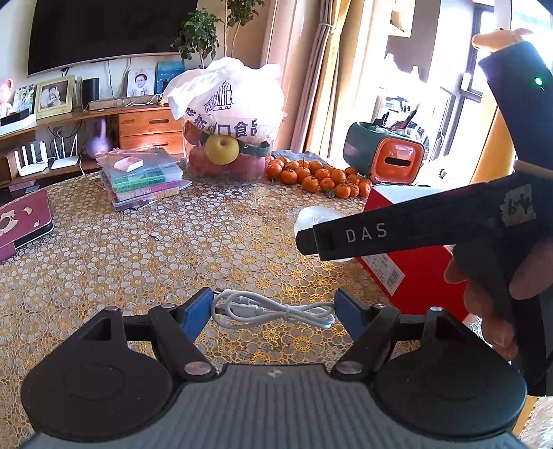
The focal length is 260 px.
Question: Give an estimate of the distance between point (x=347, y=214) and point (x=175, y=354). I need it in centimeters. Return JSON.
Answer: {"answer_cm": 45.9}

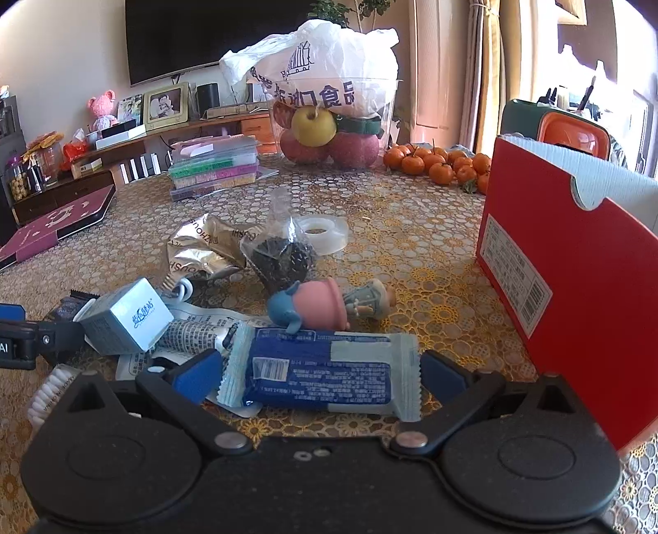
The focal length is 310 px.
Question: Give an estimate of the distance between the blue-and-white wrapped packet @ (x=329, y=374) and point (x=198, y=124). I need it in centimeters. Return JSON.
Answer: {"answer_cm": 161.5}

